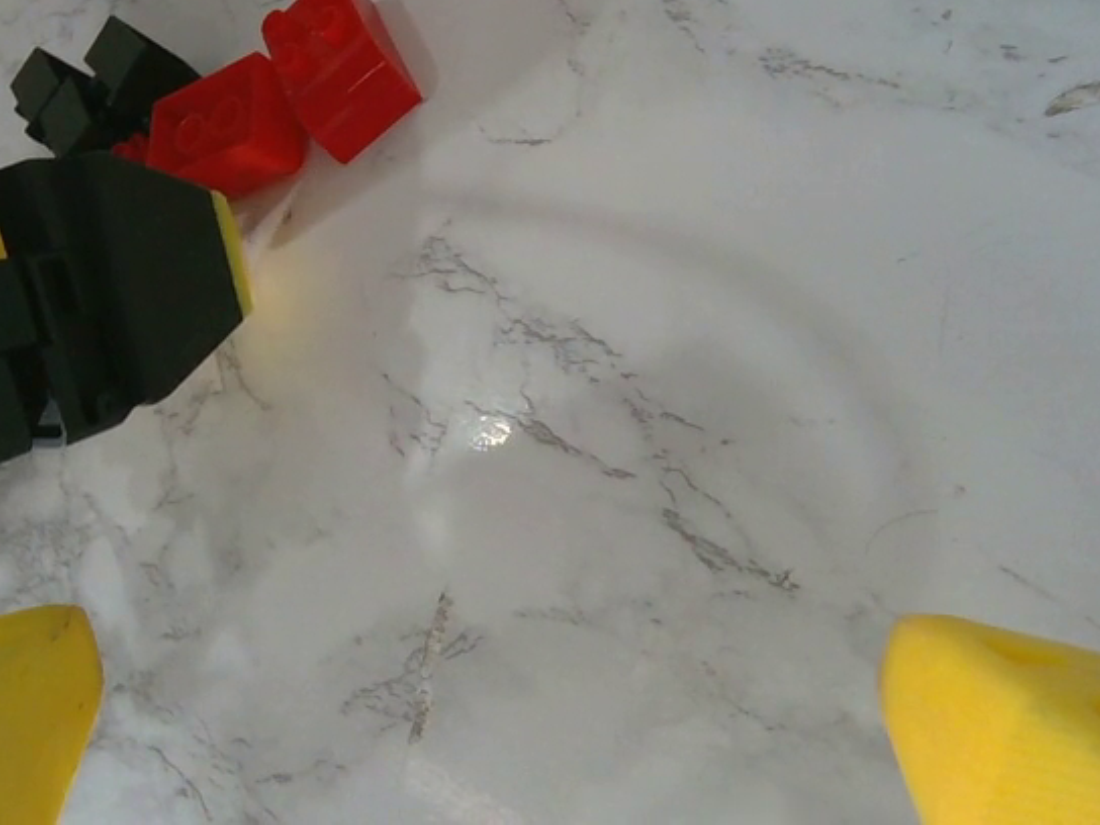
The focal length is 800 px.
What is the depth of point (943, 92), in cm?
15.8
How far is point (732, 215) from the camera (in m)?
0.174
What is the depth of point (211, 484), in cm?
23.8
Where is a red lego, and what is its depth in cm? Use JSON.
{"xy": [344, 75], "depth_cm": 22.5}
